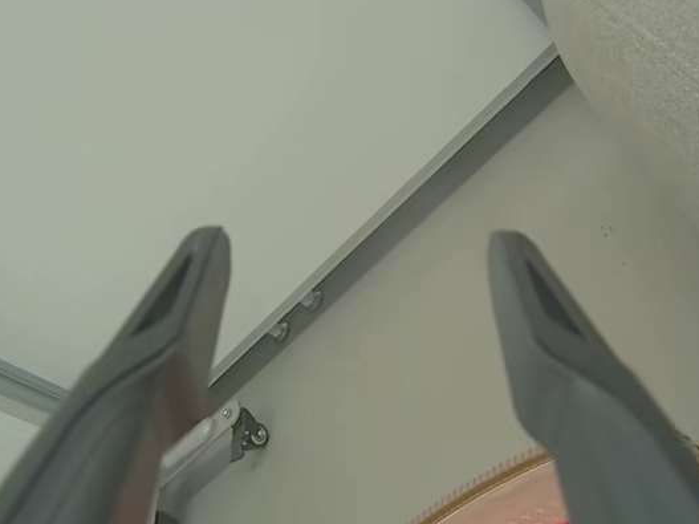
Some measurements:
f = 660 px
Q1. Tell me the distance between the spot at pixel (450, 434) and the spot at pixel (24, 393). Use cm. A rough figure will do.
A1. 68 cm

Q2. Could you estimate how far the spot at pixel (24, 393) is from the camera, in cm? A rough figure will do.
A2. 103 cm

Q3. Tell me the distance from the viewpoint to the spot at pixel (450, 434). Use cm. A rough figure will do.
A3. 77 cm

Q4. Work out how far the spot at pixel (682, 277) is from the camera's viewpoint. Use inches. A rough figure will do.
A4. 25 in

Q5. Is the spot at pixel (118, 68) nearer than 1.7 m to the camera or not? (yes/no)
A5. yes

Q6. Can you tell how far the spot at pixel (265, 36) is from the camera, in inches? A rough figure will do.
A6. 32 in

